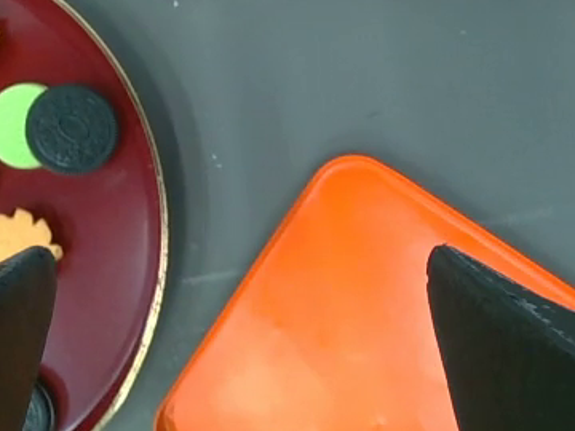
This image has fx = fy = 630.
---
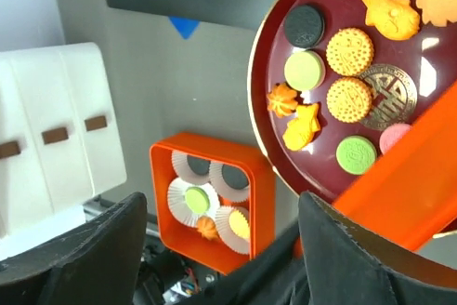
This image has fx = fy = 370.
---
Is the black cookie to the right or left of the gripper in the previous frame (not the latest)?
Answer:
left
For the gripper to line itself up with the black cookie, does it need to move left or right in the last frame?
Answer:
right
